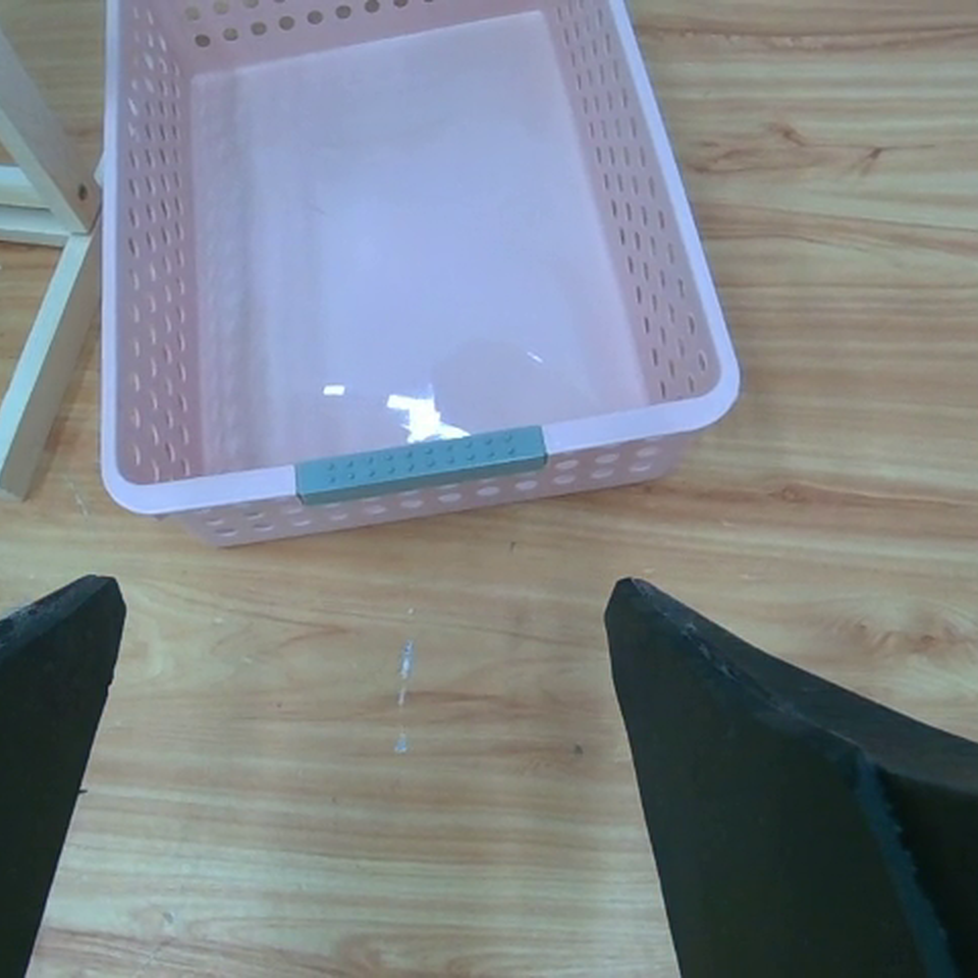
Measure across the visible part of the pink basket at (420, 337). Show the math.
Real size ≈ 21.1 cm
Opposite edges: (104, 273), (708, 273)
Size in pixels = 708 - 104 = 604 px
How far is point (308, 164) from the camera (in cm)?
43.2
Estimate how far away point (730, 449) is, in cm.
35.4
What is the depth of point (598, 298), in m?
0.384
